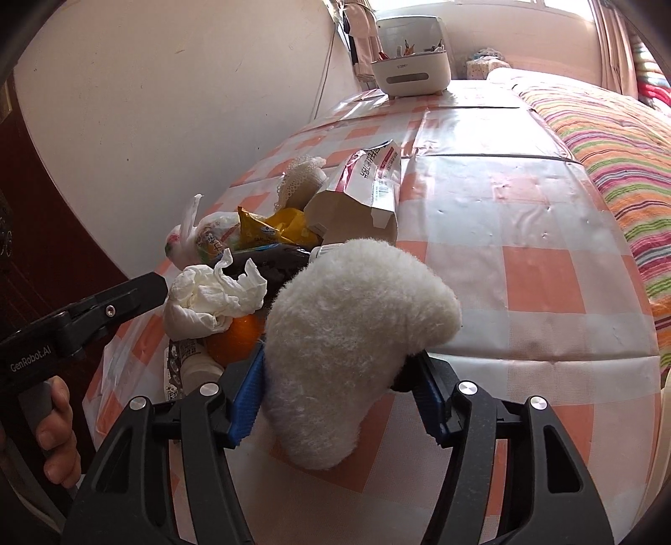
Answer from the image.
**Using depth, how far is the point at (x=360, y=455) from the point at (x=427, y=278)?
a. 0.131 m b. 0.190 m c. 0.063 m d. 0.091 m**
d. 0.091 m

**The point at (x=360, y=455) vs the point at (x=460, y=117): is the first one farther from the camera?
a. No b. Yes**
a. No

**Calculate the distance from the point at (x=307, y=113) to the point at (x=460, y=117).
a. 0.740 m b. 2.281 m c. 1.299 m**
a. 0.740 m

